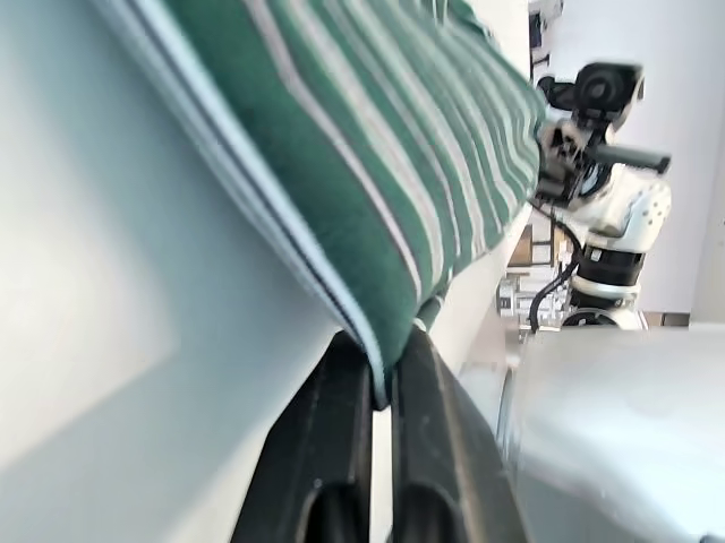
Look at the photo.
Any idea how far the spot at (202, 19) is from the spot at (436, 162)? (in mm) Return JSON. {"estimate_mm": 77}
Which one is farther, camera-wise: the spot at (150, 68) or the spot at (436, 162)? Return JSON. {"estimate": "spot at (436, 162)"}
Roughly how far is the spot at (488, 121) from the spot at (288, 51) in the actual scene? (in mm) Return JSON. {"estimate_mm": 115}
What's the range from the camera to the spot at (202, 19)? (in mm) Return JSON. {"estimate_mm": 62}
